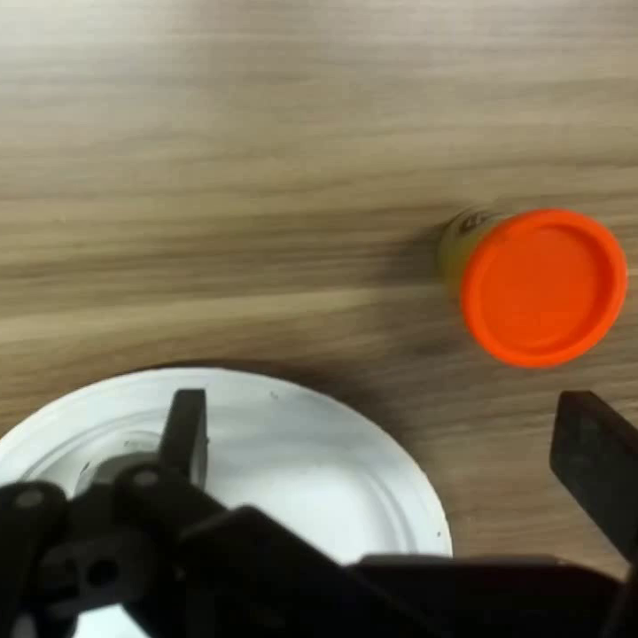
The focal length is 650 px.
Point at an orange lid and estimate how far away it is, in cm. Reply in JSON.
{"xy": [546, 268], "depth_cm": 20.6}
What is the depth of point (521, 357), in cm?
21.3
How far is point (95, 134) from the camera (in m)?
0.238
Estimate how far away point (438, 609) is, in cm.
8.7
